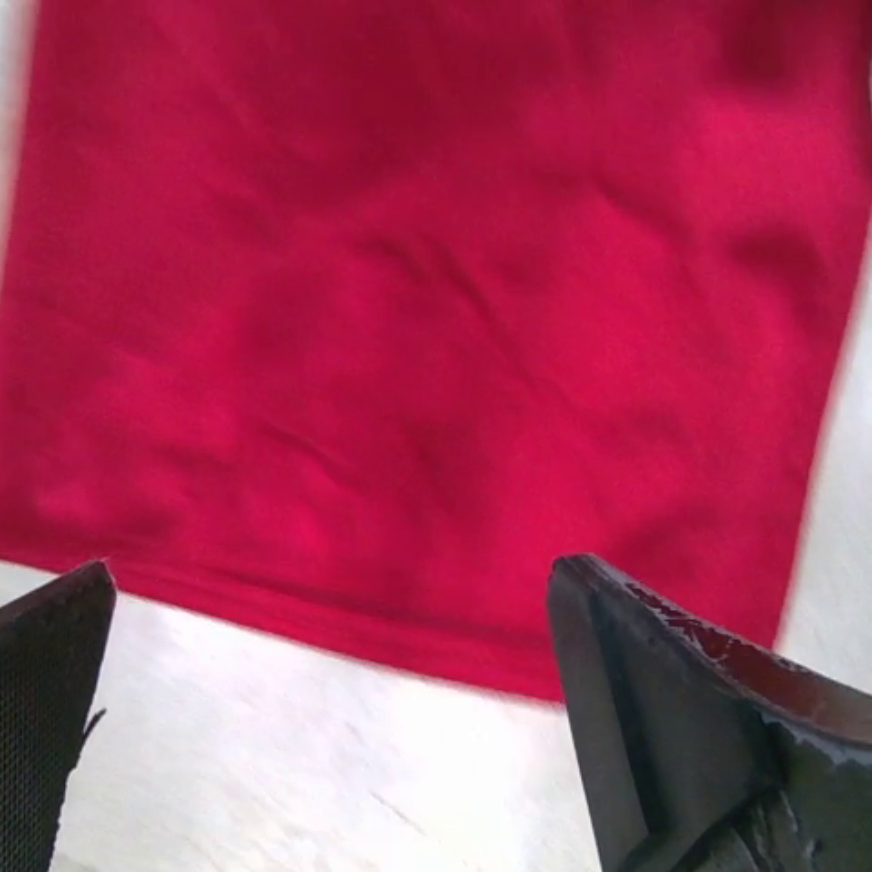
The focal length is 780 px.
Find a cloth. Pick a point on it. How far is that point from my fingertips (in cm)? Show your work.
Where the fingertips would meet: pixel (341, 575), depth ≈ 14.8 cm
Cloth: pixel (431, 264), depth ≈ 22.8 cm
Forward = object depth - fingertip depth = 22.8 - 14.8 = 8.0 cm
Right of the fingertips ≈ 2.2 cm
Down from the fingertips ≈ -7.7 cm
Straight-line distance = √(forward² + right² + down²) = √(8.0² + 2.2² + (-7.7)²) = 11.3 cm
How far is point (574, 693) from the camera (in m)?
0.135
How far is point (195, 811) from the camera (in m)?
0.251
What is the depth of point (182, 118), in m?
0.235
